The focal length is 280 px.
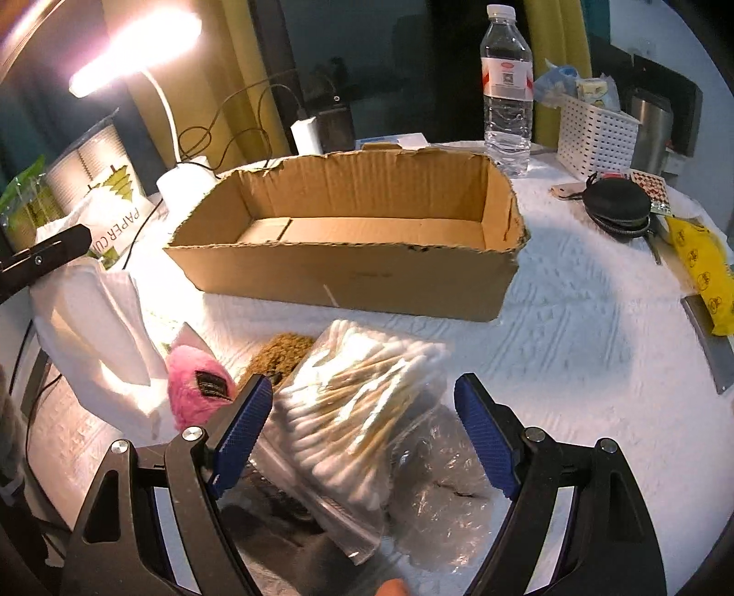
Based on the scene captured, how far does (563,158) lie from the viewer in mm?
301

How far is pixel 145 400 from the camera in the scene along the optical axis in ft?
0.558

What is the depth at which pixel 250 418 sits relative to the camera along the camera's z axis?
89 mm

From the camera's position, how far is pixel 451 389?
0.150 metres

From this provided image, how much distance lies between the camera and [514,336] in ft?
0.535

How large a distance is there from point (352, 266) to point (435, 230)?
0.116m

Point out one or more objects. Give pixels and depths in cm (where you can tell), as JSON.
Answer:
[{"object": "box", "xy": [349, 275], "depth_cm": 16.2}, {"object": "brown sponge", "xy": [280, 353], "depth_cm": 15.0}, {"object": "black pouch", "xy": [617, 209]}, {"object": "tissue", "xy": [91, 321]}]

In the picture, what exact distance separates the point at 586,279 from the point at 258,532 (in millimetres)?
286

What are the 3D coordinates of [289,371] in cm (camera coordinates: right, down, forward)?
(-3.8, 3.8, 14.1)

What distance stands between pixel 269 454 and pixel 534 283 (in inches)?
8.03

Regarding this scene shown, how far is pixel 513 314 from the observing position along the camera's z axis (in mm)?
174

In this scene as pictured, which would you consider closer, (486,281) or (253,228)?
(486,281)

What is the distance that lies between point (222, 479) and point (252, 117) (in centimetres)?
62.6

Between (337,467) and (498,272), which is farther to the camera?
(498,272)

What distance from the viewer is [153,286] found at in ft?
0.866

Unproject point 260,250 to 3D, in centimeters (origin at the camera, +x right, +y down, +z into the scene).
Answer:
(-6.0, -2.9, 15.6)

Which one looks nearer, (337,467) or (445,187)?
(337,467)

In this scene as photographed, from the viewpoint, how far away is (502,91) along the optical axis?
8.47 inches
